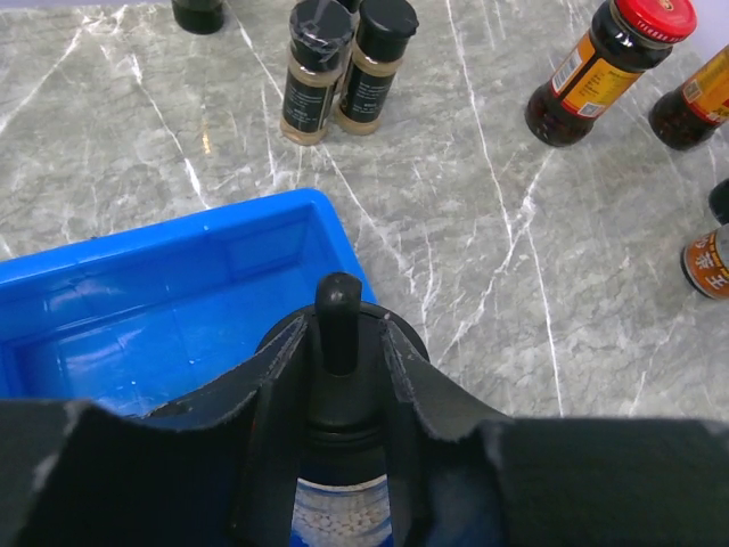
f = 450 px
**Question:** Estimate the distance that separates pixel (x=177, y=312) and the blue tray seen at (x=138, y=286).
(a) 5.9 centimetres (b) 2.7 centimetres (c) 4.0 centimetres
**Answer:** c

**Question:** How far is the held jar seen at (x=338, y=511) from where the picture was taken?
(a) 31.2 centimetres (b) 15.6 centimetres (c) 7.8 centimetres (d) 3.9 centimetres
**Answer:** b

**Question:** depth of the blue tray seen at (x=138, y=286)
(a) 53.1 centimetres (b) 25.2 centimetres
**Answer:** b

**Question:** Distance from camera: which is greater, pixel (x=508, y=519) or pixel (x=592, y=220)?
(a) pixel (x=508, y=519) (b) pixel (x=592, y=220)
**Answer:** b

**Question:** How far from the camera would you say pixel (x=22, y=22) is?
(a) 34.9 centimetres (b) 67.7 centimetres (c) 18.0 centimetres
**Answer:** a

